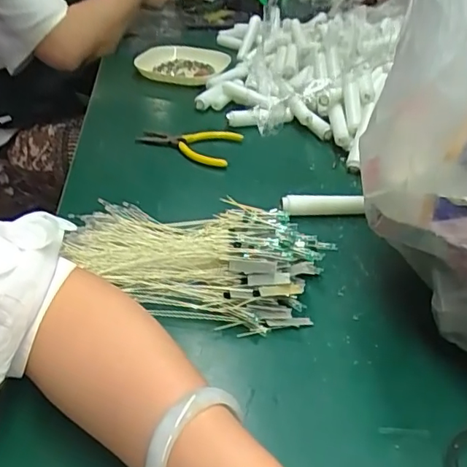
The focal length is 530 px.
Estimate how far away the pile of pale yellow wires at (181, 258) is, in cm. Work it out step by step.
Endpoints: (64, 235), (301, 295)
Actual size ≈ 20.2 cm
Size in the image = √((301 − 64)² + (295 − 235)²) = 244 px
Depth = focal length × actual size / size in the image = 530 × 20.2 / 244 = 43.9 cm
